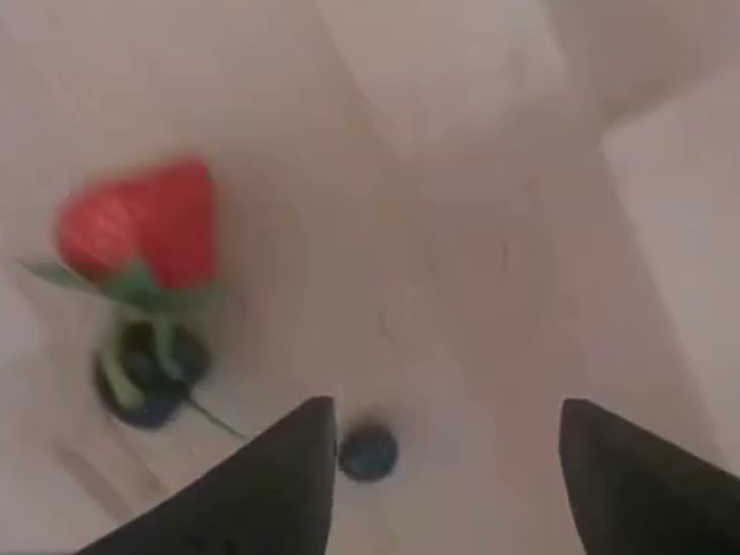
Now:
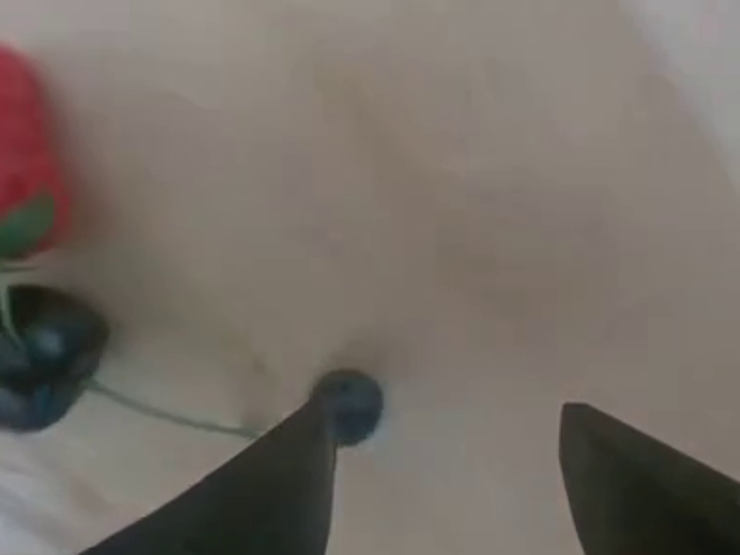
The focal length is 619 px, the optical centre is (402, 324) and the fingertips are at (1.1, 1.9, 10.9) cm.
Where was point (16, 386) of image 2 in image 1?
[146, 392]
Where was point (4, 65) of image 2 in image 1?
[201, 173]
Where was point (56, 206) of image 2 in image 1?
[210, 278]
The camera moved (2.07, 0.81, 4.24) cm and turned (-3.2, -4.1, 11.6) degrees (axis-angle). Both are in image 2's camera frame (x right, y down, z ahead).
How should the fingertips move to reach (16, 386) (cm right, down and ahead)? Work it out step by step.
Same point in image 1: (146, 392)
Lens distortion: small
Without the rotation = (146, 392) rotated by (3.2, 4.1, -11.6) degrees = (212, 400)
Shift in x = 212 − 16 = 196 px
Pixels from centre = 212 − 402 = -190 px
Depth = (focal length × move right − pixels from centre × move ahead) / shift = (619 × 2.07 − (-190) × 4.24) / 196 = (1281.33 − (-805.6)) / 196 = 2086.93 / 196 = 10.6 cm
Right of the camera = (x − centre x) × depth / focal length = (16 − 402) × 10.6 / 619 = -6.6 cm
Down from the camera = (y − centre y) × depth / focal length = (386 − 324) × 10.6 / 619 = 1.1 cm
From the fingertips = (right, down, depth) − fingertips = (-6.6, 1.1, 10.6) − (1.1, 1.9, 10.9) = (-7.7, -0.8, -0.3) cm
Between the fingers? no
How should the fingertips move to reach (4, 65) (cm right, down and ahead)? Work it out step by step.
Same point in image 1: (201, 173)
Lens distortion: small
Without the rotation = (201, 173) rotated by (3.2, 4.1, -11.6) degrees = (217, 179)
Shift in x = 217 − 4 = 213 px
Pixels from centre = 217 − 402 = -185 px
Depth = (focal length × move right − pixels from centre × move ahead) / shift = (619 × 2.07 − (-185) × 4.24) / 213 = (1281.33 − (-784.4)) / 213 = 2065.73 / 213 = 9.7 cm
Right of the camera = (x − centre x) × depth / focal length = (4 − 402) × 9.7 / 619 = -6.2 cm
Down from the camera = (y − centre y) × depth / focal length = (65 − 324) × 9.7 / 619 = -4.1 cm
From the fingertips = (right, down, depth) − fingertips = (-6.2, -4.1, 9.7) − (1.1, 1.9, 10.9) = (-7.3, -6.0, -1.2) cm
Between the fingers? no
